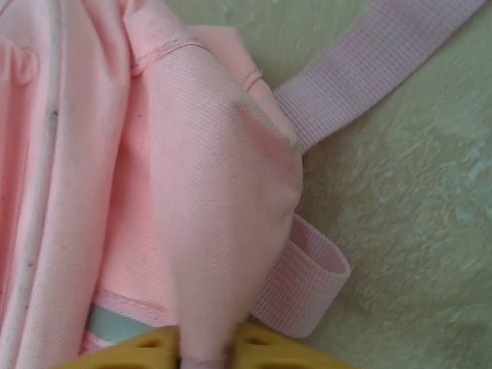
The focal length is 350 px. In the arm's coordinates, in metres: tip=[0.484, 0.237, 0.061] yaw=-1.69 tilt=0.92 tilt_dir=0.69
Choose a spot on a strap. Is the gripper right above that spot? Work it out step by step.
Strap: pixel (397, 33)
Spot straight below the gripper: (257, 327)
Gap right in the image: about 0.041 m
Gap up in the image: about 0.086 m
Image right, in the arm's axes = (cos(yaw), sin(yaw)) = (cos(-1.69), sin(-1.69)) = (-0.119, -0.993)
Image up, in the arm's axes = (-sin(yaw), cos(yaw)) = (0.993, -0.119)
Move = gap right * image right + gap up * image up = 0.041 * (-0.119, -0.993) + 0.086 * (0.993, -0.119) = (0.081, -0.051) m
Goal = tip + move = (0.484, 0.237) + (0.081, -0.051) = (0.565, 0.186) m
Length of the move = sqrt(0.081^2 + (-0.051)^2) = 0.096 m
Lined up (within 0.02 m)? 0.096 >= 0.02, so no
